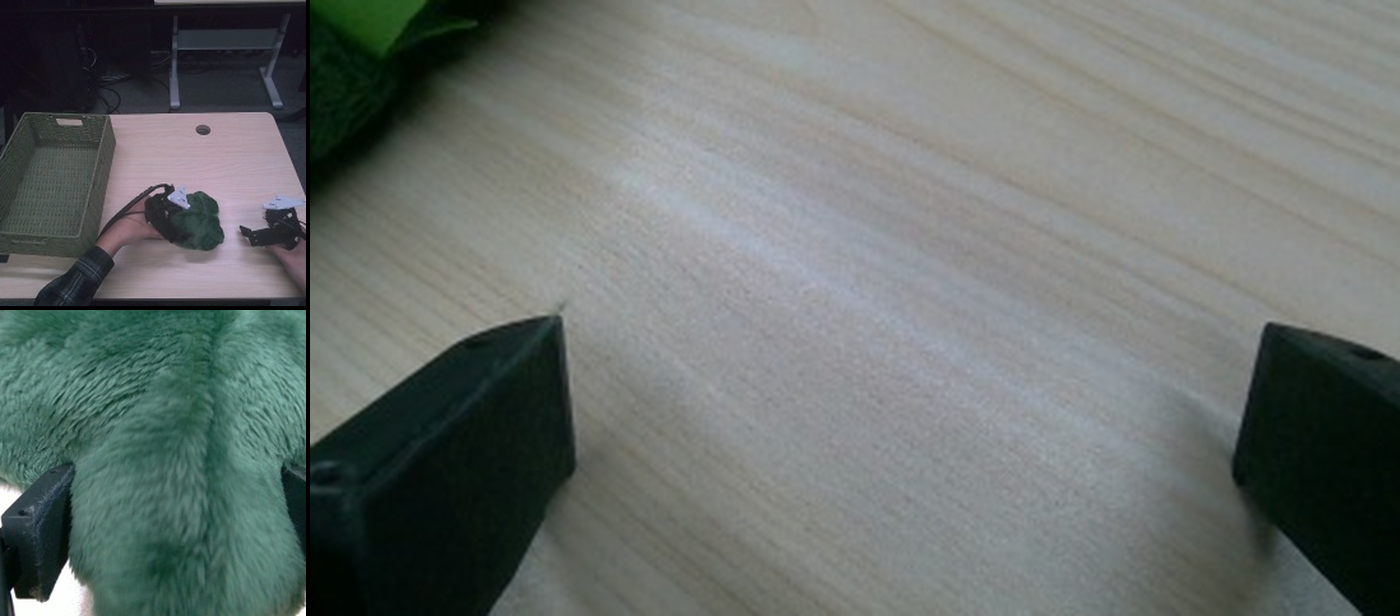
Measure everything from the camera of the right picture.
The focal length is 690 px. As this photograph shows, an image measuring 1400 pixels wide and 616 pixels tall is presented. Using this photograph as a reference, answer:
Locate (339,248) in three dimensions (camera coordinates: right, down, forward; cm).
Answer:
(-8.5, -1.0, 11.0)

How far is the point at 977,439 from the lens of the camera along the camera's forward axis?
0.100 m

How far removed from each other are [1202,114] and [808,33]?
3.00 inches

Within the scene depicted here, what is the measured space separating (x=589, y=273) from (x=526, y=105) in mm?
39

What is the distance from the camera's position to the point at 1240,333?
0.108m

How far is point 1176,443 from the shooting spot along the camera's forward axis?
0.100m

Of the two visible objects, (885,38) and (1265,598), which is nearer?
(1265,598)

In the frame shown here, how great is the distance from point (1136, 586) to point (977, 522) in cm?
2.2

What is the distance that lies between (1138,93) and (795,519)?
99 mm

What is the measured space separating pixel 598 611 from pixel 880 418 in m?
0.045

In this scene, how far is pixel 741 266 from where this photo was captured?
111mm

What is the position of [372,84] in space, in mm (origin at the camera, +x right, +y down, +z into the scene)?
(-83, -39, 113)

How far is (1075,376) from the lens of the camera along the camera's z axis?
10.4 centimetres

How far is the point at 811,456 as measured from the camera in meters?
0.098

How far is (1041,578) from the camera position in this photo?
0.092m

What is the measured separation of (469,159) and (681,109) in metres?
0.038

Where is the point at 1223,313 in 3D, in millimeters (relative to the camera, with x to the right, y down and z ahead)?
(58, 1, 110)

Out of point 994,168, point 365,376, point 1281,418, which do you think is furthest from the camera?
point 994,168

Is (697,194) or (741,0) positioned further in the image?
(741,0)

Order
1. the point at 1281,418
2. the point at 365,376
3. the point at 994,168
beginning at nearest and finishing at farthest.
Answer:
the point at 1281,418, the point at 365,376, the point at 994,168

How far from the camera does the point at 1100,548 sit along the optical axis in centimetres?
9.4

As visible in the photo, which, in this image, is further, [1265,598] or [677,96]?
[677,96]

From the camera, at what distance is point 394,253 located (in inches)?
4.32
